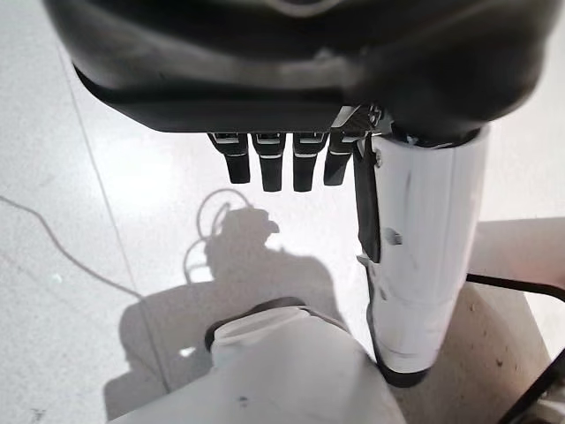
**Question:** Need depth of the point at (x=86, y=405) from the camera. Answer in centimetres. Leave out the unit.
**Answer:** 43.8

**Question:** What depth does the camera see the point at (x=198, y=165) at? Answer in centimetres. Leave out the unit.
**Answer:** 54.5

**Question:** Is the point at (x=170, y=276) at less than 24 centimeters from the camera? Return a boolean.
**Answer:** false

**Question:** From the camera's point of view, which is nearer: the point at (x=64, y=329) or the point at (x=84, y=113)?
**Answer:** point at (x=64, y=329)

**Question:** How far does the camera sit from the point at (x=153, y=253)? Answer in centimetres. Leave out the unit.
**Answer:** 49.9

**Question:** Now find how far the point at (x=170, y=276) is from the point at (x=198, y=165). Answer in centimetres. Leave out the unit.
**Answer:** 20.7

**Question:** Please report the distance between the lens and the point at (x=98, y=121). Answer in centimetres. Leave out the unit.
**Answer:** 53.8

